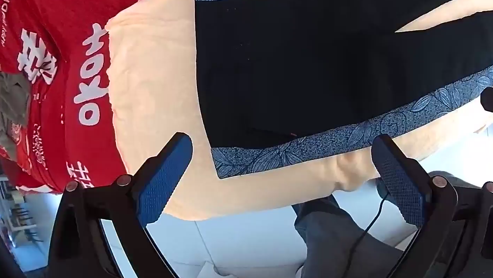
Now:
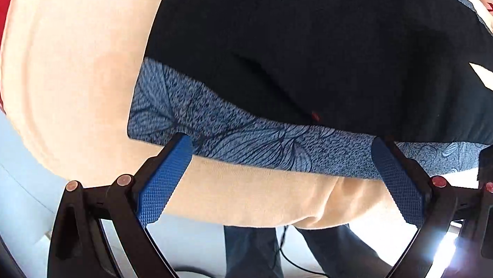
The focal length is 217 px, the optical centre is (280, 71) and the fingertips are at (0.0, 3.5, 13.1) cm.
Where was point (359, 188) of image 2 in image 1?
[355, 156]
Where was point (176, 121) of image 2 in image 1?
[233, 164]
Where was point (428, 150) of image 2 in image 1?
[391, 116]
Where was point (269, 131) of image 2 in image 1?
[271, 152]
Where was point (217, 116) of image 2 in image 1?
[247, 156]
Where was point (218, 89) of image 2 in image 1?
[242, 146]
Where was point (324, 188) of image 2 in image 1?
[329, 163]
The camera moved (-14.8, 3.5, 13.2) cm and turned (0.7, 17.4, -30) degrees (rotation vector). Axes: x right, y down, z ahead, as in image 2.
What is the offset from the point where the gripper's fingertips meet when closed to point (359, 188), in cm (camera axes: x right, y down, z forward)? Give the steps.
Same point in image 1: (355, 156)
Lens distortion: too large to triangulate
Depth by eye ~ 18.3 cm
Right of the camera ~ 7.9 cm
Down from the camera ~ 11.6 cm
From the fingertips = (right, down, depth) - fingertips = (7.9, 11.6, 18.3) - (0.0, 3.5, 13.1) = (7.9, 8.1, 5.2) cm
Between the fingers? no
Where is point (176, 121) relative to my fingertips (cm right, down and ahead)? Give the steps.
Same point in image 1: (233, 164)
Lens distortion: too large to triangulate
Depth by eye ~ 12.1 cm
Right of the camera ~ -6.4 cm
Down from the camera ~ 3.1 cm
From the fingertips = (right, down, depth) - fingertips = (-6.4, 3.1, 12.1) - (0.0, 3.5, 13.1) = (-6.4, -0.4, -1.0) cm
Between the fingers? no
